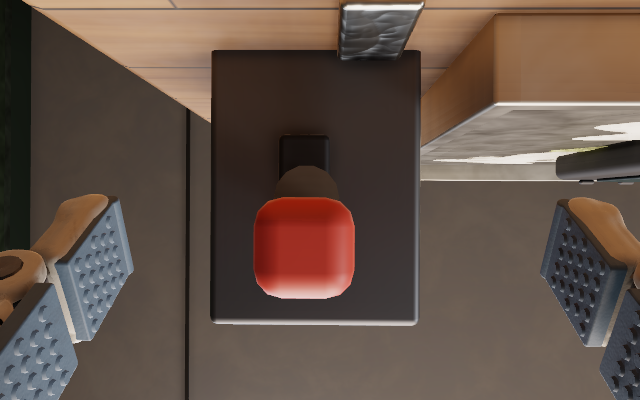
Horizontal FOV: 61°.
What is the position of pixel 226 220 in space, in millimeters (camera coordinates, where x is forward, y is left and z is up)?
(258, 44, -10)

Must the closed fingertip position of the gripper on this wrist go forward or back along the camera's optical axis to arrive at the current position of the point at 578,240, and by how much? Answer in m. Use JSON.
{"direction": "back", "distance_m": 0.018}

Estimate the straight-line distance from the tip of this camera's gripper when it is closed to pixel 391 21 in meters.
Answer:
0.098

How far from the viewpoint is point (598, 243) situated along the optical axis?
0.116 m

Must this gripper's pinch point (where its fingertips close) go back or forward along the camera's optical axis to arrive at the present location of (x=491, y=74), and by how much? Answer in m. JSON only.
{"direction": "forward", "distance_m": 0.068}

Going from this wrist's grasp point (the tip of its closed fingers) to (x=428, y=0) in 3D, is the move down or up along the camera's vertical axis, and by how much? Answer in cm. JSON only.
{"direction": "up", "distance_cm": 7.9}

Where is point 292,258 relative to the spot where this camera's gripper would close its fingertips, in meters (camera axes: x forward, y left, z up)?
(0.005, 0.011, -0.007)

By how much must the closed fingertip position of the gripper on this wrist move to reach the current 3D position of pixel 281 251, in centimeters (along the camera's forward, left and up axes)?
(0.5, 1.4, -0.5)

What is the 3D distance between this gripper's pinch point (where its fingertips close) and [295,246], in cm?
1.2

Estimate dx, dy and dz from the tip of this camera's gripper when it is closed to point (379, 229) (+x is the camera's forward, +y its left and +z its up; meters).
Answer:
(0.117, -0.024, -0.005)

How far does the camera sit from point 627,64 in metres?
0.203

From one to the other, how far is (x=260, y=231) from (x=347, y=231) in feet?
0.077

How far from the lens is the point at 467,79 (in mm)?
244

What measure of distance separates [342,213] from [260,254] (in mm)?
25

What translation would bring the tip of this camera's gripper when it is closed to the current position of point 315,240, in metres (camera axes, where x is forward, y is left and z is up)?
(0.004, 0.005, -0.002)

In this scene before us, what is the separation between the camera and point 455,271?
158.0cm

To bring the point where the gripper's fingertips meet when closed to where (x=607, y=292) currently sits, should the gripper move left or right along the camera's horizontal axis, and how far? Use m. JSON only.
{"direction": "right", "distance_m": 0.055}

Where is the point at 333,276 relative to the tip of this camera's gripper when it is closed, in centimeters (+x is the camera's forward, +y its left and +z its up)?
(0.5, 0.1, -1.2)

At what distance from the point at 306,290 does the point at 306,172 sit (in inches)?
1.53

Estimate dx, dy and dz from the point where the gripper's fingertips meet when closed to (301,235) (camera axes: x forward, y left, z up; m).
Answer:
(0.005, 0.009, -0.001)
